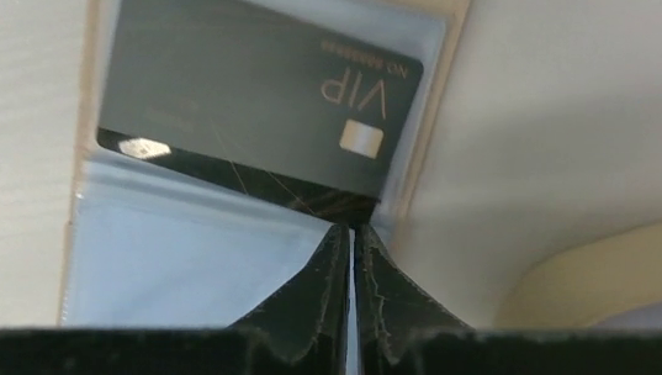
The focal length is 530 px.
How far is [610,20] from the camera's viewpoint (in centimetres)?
14.6

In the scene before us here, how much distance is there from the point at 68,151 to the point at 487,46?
0.13 metres

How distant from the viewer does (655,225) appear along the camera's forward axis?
159mm

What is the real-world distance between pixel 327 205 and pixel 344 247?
0.128ft

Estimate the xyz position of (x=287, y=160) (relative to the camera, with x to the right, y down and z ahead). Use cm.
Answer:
(-1.3, -0.8, 15.9)

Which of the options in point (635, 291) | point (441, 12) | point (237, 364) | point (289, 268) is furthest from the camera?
point (289, 268)

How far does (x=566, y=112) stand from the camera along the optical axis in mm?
154

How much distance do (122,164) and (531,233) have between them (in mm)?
128

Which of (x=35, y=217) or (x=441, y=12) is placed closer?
(x=441, y=12)

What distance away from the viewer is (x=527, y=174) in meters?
0.16

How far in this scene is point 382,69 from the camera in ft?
0.49

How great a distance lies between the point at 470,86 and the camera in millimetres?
154

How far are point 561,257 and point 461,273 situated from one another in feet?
0.10

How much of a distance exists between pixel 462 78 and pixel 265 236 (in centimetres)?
7.6

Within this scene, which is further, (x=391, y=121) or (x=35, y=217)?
(x=35, y=217)

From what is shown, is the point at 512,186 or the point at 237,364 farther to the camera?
the point at 512,186

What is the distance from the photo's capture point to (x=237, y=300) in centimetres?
17.2

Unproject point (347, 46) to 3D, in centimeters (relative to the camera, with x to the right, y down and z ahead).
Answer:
(0.5, -4.0, 14.9)

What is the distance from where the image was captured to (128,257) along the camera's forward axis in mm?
171

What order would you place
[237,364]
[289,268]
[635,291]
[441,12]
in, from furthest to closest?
[289,268]
[441,12]
[635,291]
[237,364]

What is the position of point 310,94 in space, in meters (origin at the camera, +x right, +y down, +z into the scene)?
(-0.006, -0.027, 0.154)

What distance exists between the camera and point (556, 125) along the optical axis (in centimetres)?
15.5

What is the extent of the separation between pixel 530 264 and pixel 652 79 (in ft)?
0.22
